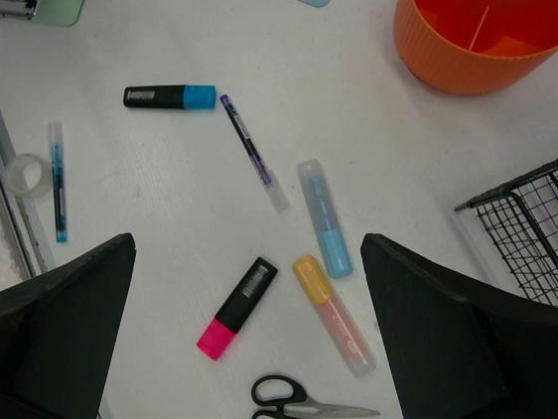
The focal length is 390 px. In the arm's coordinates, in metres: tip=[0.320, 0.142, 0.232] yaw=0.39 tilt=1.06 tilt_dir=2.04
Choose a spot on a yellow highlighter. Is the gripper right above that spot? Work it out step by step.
Yellow highlighter: at (332, 328)
Where the gripper would land: (284, 258)
Gap right in the image ≈ 0.043 m
Gap up in the image ≈ -0.064 m
Image right, in the arm's axes = (cos(yaw), sin(yaw)) = (cos(0.39), sin(0.39)) = (0.925, 0.380)
Image up, in the arm's axes = (-sin(yaw), cos(yaw)) = (-0.380, 0.925)
Move = gap right · image right + gap up · image up = 0.043 · (0.925, 0.380) + (-0.064) · (-0.380, 0.925) = (0.064, -0.043) m
New position = tip + move = (0.320, 0.142) + (0.064, -0.043) = (0.384, 0.099) m
Distance to move = √(0.064² + (-0.043)²) = 0.077 m
Lined up (within 0.02 m)? 0.077 ≥ 0.02, so no
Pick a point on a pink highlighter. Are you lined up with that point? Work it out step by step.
Pink highlighter: at (236, 307)
Where the gripper would land: (284, 258)
Gap right in the image ≈ -0.046 m
Gap up in the image ≈ -0.045 m
Image right, in the arm's axes = (cos(yaw), sin(yaw)) = (cos(0.39), sin(0.39)) = (0.925, 0.380)
Image up, in the arm's axes = (-sin(yaw), cos(yaw)) = (-0.380, 0.925)
Move = gap right · image right + gap up · image up = -0.046 · (0.925, 0.380) + (-0.045) · (-0.380, 0.925) = (-0.025, -0.059) m
New position = tip + move = (0.320, 0.142) + (-0.025, -0.059) = (0.295, 0.083) m
Distance to move = √((-0.025)² + (-0.059)²) = 0.064 m
Lined up (within 0.02 m)? 0.064 ≥ 0.02, so no
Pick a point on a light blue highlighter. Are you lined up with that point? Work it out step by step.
Light blue highlighter: at (325, 217)
Where the gripper would land: (284, 258)
Gap right in the image ≈ 0.041 m
Gap up in the image ≈ 0.038 m
Image right, in the arm's axes = (cos(yaw), sin(yaw)) = (cos(0.39), sin(0.39)) = (0.925, 0.380)
Image up, in the arm's axes = (-sin(yaw), cos(yaw)) = (-0.380, 0.925)
Move = gap right · image right + gap up · image up = 0.041 · (0.925, 0.380) + 0.038 · (-0.380, 0.925) = (0.023, 0.051) m
New position = tip + move = (0.320, 0.142) + (0.023, 0.051) = (0.343, 0.193) m
Distance to move = √(0.023² + 0.051²) = 0.056 m
Lined up (within 0.02 m)? 0.056 ≥ 0.02, so no
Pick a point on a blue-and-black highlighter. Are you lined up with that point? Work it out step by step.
Blue-and-black highlighter: at (169, 96)
Where the gripper would land: (284, 258)
Gap right in the image ≈ -0.119 m
Gap up in the image ≈ 0.174 m
Image right, in the arm's axes = (cos(yaw), sin(yaw)) = (cos(0.39), sin(0.39)) = (0.925, 0.380)
Image up, in the arm's axes = (-sin(yaw), cos(yaw)) = (-0.380, 0.925)
Move = gap right · image right + gap up · image up = -0.119 · (0.925, 0.380) + 0.174 · (-0.380, 0.925) = (-0.176, 0.116) m
New position = tip + move = (0.320, 0.142) + (-0.176, 0.116) = (0.144, 0.258) m
Distance to move = √((-0.176)² + 0.116²) = 0.211 m
Lined up (within 0.02 m)? 0.211 ≥ 0.02, so no
